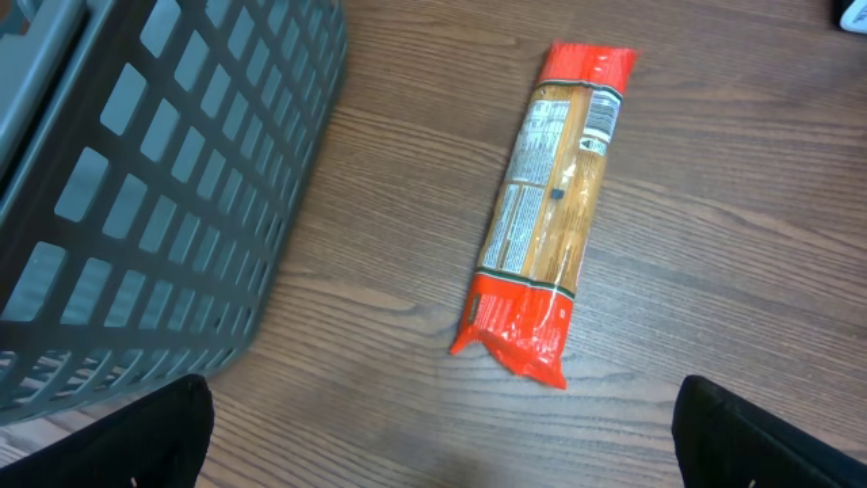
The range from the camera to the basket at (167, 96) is 18.2 centimetres.
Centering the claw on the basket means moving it 11.1 centimetres to the left and 4.8 centimetres up.
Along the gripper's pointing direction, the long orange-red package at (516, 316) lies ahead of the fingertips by 19.8 centimetres.
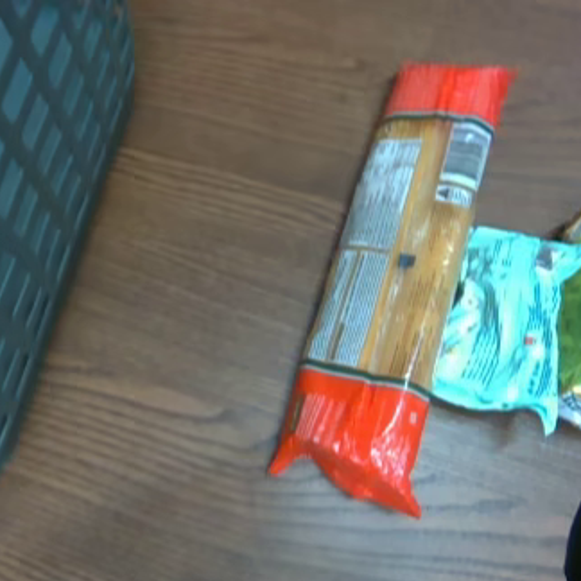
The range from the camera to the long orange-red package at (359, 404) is 33.0 centimetres.
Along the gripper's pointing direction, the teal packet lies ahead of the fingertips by 22.7 centimetres.
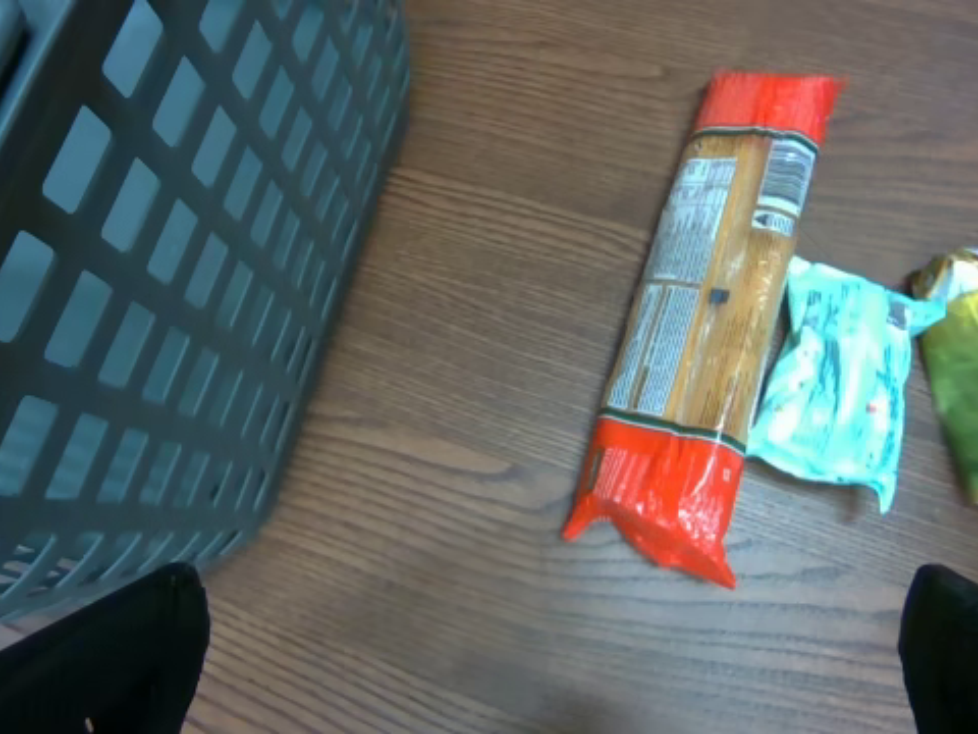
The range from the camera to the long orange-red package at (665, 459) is 33.0 centimetres.
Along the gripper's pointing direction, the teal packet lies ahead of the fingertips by 21.9 centimetres.
